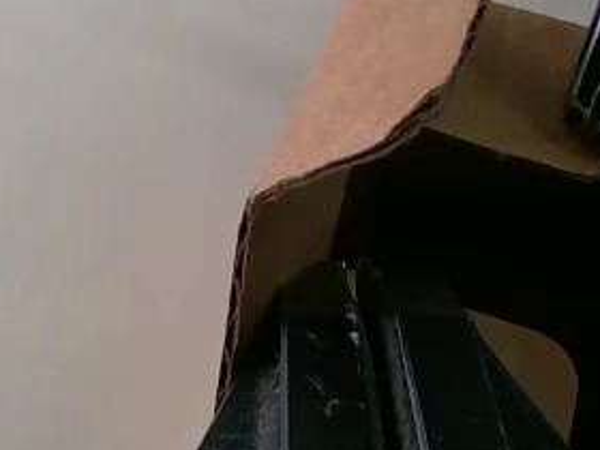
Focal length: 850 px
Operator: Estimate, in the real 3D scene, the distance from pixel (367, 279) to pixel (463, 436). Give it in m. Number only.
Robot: 0.024
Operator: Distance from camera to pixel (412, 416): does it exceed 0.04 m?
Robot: yes
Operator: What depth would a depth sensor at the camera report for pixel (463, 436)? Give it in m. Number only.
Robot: 0.062
